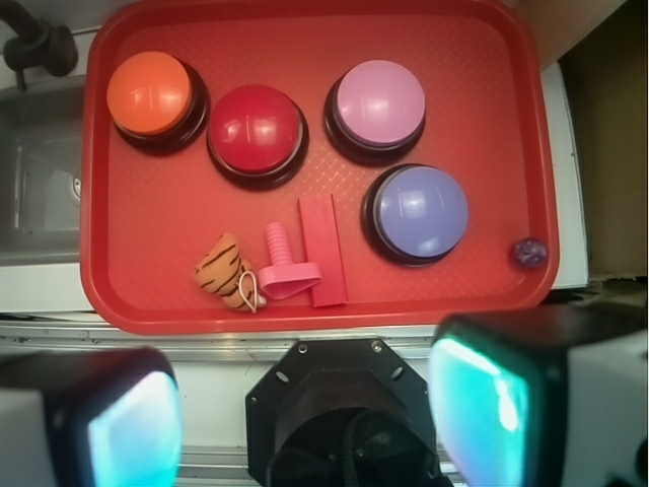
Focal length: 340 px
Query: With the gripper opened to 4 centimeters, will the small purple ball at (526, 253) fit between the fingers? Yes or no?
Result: yes
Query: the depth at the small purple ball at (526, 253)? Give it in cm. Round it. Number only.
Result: 28
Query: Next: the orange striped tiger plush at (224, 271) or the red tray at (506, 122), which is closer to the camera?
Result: orange striped tiger plush
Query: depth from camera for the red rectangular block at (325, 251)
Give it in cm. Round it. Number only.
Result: 27
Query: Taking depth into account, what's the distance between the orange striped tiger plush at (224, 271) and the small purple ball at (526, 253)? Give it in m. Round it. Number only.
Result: 0.25
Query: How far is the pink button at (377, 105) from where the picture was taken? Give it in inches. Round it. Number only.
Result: 10
